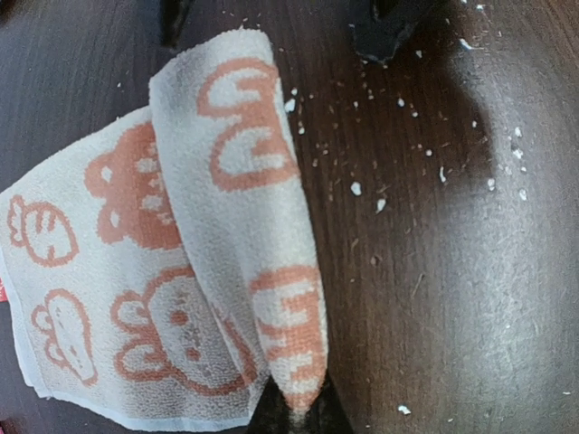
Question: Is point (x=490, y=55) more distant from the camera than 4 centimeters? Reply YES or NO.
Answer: YES

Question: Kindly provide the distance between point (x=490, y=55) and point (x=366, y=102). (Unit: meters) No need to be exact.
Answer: I get 0.06 meters.

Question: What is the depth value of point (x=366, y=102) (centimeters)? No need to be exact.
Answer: That's 10 centimeters.

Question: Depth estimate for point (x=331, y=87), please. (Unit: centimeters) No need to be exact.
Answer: Somewhere near 10 centimeters.

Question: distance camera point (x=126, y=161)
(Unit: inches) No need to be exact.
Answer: It's about 4 inches away.

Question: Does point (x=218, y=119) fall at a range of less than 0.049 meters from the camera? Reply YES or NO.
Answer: NO

